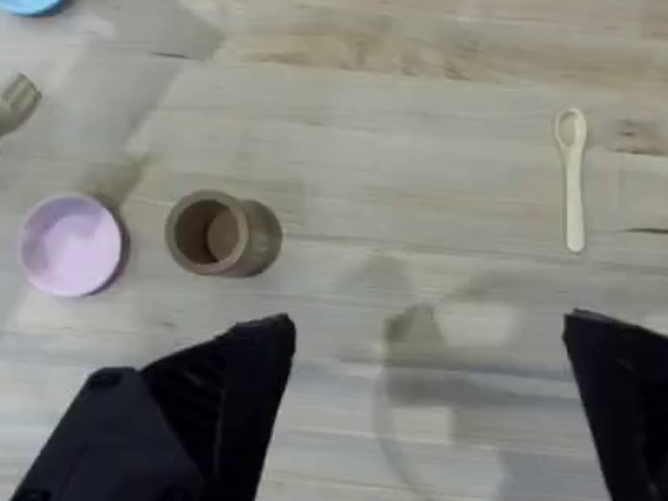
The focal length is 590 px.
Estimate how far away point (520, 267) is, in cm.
46.1
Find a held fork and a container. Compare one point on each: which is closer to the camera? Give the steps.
Held fork: pixel (8, 106), depth ≈ 37.3 cm
Container: pixel (221, 233), depth ≈ 44.2 cm
Compare the depths: 37.3 < 44.2
Closer to the camera: held fork
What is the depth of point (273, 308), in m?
0.46
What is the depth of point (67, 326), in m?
0.46
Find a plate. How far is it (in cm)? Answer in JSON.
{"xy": [69, 244], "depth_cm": 45.7}
